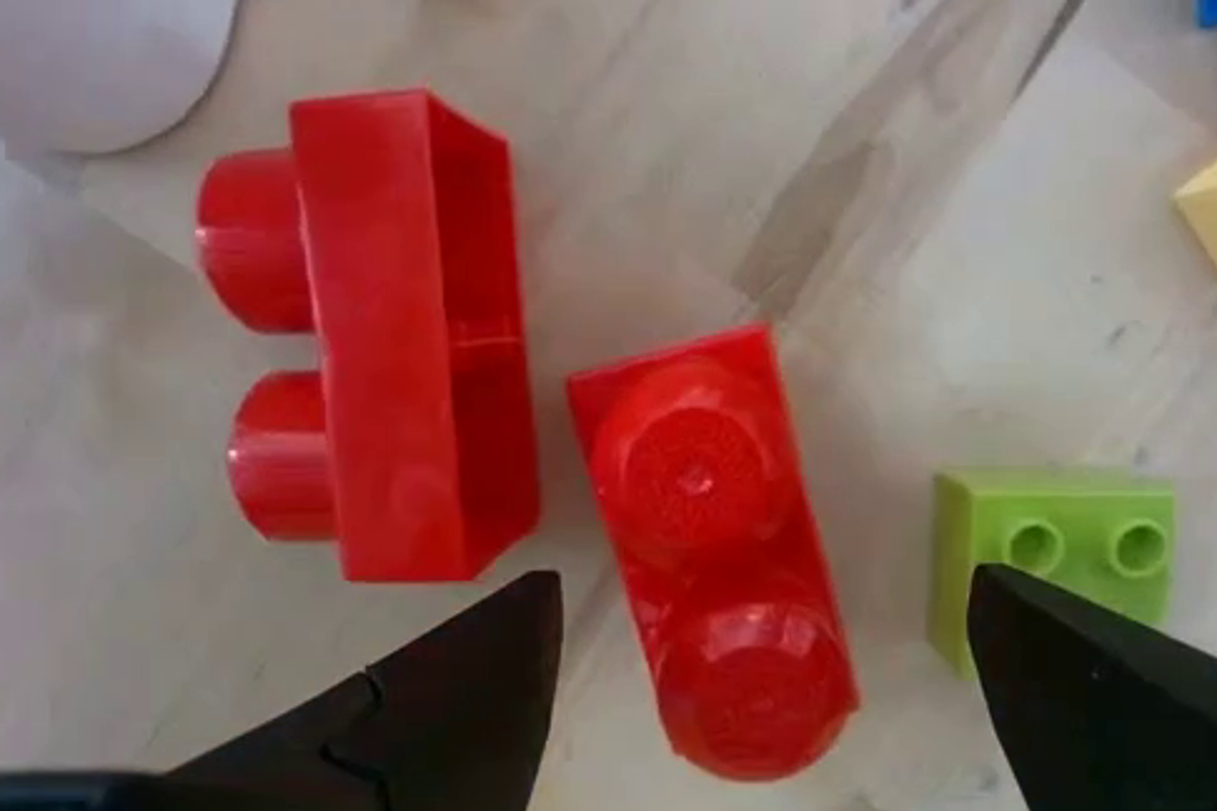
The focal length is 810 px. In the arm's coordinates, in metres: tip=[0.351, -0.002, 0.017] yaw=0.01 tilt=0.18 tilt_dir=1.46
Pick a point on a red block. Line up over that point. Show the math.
Red block: at (712, 589)
Where the gripper would land: (768, 600)
Offset right in the picture ≈ -0.007 m
Offset up in the picture ≈ 0.000 m
Picture right, in the arm's axes = (cos(yaw), sin(yaw)) = (cos(0.01), sin(0.01)) = (1.000, 0.010)
Picture up, in the arm's axes = (-sin(yaw), cos(yaw)) = (-0.010, 1.000)
Move = offset right · picture right + offset up · picture up = -0.007 · (1.000, 0.010) + 0.000 · (-0.010, 1.000) = (-0.007, 0.000) m
Target = tip + move = (0.351, -0.002) + (-0.007, 0.000) = (0.344, -0.002) m
Distance to move = √((-0.007)² + 0.000²) = 0.007 m
Lined up before moving (within 0.02 m)? 0.007 < 0.02, so yes
